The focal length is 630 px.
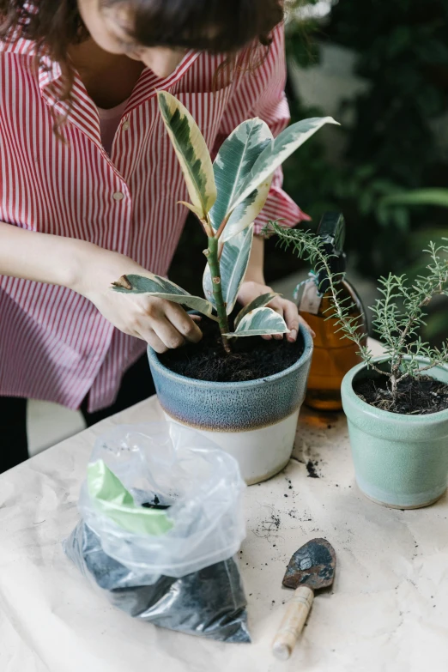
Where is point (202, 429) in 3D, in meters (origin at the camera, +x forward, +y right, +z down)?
(0.70, -0.02, 0.10)

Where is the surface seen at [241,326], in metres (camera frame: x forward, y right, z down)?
(0.70, 0.02, -0.01)

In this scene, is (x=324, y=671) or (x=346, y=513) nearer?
(x=324, y=671)

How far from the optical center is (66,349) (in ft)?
3.30

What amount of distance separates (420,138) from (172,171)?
1480mm

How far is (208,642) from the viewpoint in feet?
1.85

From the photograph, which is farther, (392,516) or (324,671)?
(392,516)

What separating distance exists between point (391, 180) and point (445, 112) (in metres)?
0.36

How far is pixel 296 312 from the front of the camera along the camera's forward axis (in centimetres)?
78

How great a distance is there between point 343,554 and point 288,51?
5.42ft

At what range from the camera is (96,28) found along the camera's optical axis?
560 millimetres

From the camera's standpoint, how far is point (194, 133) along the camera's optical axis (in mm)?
611

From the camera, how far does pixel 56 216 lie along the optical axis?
852 millimetres

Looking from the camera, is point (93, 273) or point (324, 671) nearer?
point (324, 671)

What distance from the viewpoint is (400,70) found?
2002mm

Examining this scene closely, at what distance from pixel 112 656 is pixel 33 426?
127 centimetres

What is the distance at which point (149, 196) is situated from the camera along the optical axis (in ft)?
3.04

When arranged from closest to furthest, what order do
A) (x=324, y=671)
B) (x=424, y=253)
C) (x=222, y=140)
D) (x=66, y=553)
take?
(x=324, y=671) < (x=66, y=553) < (x=222, y=140) < (x=424, y=253)

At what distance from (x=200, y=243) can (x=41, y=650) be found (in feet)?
4.86

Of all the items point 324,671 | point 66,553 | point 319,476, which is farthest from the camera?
point 319,476

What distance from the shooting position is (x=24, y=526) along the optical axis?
69 centimetres

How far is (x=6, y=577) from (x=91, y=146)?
51 cm

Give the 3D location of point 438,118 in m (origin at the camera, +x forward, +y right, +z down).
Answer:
(2.27, 0.78, -0.79)
